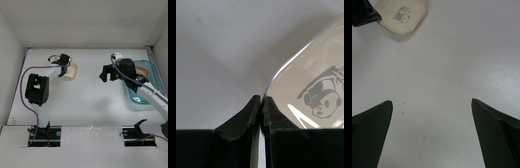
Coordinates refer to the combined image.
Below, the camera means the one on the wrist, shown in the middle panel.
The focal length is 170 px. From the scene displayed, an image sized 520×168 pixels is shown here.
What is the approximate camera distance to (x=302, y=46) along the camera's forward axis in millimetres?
160

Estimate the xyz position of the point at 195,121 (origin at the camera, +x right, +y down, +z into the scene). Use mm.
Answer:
(-68, 40, 187)

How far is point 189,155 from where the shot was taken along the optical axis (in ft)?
0.106

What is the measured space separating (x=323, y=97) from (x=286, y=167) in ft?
0.500

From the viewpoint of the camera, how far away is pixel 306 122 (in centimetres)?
17.8

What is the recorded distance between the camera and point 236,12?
16.4 centimetres

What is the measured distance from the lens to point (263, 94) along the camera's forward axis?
6.75 inches

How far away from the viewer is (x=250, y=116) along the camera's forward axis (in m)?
0.097

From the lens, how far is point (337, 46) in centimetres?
15.8

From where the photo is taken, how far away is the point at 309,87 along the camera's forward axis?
0.167 metres

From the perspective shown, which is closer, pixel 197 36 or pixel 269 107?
pixel 269 107

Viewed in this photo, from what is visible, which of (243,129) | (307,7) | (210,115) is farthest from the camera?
(210,115)

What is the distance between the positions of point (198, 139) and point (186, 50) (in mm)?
155

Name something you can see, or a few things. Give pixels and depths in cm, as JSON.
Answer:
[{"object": "cream plate", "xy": [339, 83], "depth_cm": 16.7}]

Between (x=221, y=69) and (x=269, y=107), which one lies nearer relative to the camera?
(x=269, y=107)

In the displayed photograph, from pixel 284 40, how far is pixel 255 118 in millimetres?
96

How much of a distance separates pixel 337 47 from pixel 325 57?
1.5cm

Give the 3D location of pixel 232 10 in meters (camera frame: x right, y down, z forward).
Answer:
(-0.026, -0.069, 0.164)
